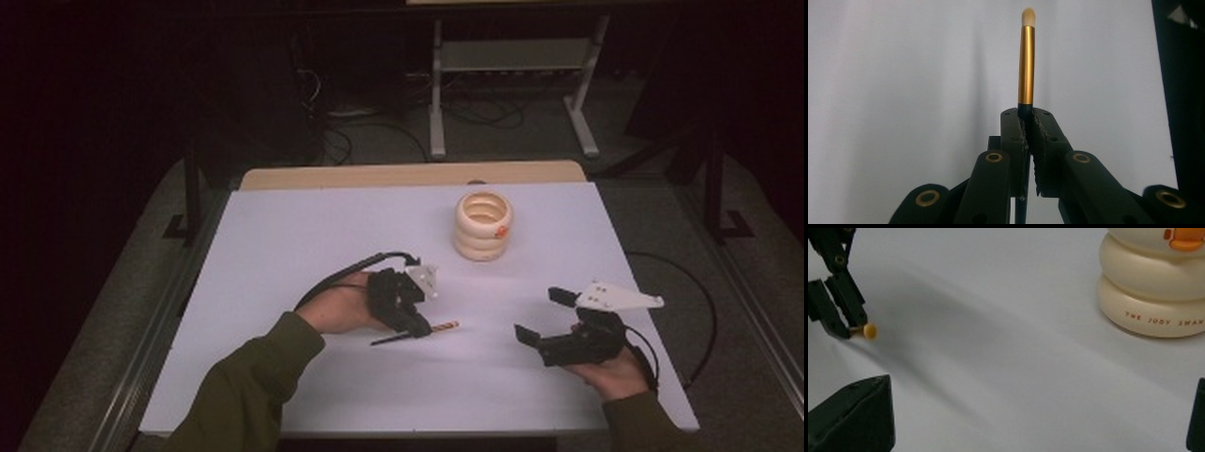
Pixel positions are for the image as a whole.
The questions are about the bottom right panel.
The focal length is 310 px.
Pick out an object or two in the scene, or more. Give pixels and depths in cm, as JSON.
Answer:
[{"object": "cream holder", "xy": [1177, 261], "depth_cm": 20.1}]

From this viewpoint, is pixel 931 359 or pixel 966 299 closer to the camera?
pixel 931 359

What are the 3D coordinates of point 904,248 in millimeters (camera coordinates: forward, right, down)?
(450, -143, -128)

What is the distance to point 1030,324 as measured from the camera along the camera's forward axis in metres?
0.28

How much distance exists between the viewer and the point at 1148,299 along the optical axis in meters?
0.22

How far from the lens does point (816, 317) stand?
0.641ft

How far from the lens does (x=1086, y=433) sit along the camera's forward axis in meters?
0.18

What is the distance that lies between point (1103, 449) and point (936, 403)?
0.11 m

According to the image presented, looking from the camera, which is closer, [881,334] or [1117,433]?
[1117,433]

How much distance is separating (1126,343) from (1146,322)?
0.072ft

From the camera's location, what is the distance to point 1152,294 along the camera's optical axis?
218 millimetres

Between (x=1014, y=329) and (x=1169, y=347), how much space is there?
123 mm

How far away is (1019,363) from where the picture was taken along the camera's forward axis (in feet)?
0.78

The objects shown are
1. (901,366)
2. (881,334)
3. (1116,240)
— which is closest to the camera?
(1116,240)

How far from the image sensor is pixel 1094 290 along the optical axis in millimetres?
307

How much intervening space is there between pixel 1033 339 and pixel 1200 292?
0.12 metres

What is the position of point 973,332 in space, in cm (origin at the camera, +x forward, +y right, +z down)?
(27.7, -2.9, -0.7)

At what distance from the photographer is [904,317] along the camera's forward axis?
1.016ft
